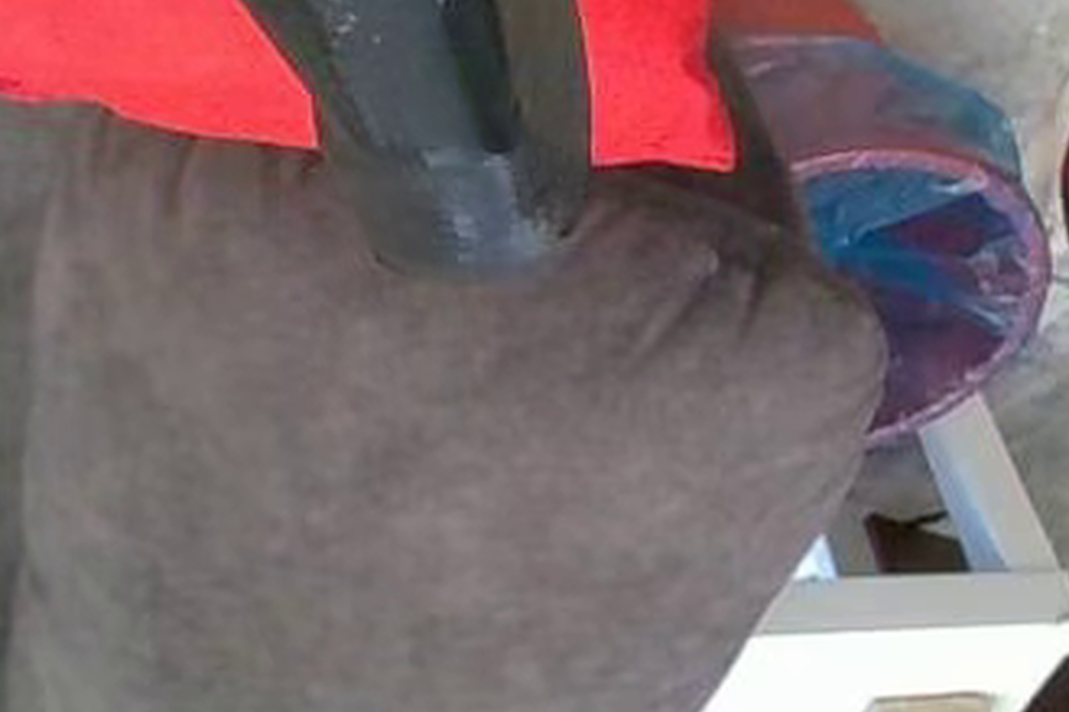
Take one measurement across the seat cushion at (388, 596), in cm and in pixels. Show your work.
True span ≈ 27.2 cm
Endpoints: (27, 559), (748, 633)
Span in the image = sqrt((748 - 27)^2 + (633 - 559)^2) = 725 px
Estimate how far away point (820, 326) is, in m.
0.395
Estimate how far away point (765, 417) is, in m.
0.387
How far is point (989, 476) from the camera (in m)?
1.056
